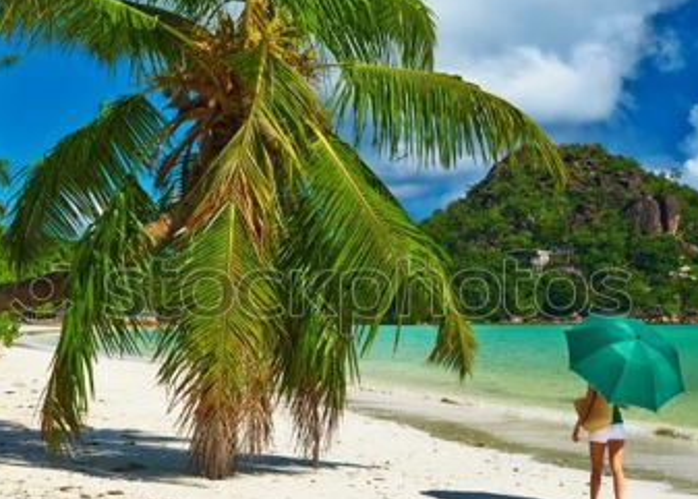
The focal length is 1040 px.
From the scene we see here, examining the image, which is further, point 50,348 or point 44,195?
point 50,348

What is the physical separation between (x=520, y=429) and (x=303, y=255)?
957 centimetres

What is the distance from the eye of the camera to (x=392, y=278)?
29.9ft

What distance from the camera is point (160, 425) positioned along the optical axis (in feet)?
48.8

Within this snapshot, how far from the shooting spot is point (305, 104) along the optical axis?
32.2ft

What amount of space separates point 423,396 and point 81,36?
18.0m

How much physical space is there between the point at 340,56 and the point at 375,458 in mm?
4696

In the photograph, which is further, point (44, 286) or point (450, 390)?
point (450, 390)

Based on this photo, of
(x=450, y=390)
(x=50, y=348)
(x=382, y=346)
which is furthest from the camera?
(x=382, y=346)

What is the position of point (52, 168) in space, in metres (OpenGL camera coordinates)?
(-2.94, 0.80, -10.31)

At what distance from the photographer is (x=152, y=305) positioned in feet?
30.7

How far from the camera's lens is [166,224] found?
994 centimetres

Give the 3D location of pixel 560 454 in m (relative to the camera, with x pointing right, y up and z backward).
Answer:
(2.89, -2.81, -14.26)

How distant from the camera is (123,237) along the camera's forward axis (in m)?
9.45

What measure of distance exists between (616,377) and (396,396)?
18455 millimetres

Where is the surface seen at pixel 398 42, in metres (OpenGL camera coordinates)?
(0.54, 2.28, -11.64)

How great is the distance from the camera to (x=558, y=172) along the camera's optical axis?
1043cm

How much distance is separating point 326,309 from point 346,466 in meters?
2.21

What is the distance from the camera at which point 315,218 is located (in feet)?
31.9

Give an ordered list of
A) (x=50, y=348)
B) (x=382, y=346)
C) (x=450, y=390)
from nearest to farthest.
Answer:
(x=450, y=390), (x=50, y=348), (x=382, y=346)

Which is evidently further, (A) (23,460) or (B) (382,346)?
(B) (382,346)

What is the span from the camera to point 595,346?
8.43 metres

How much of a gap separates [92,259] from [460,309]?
339cm
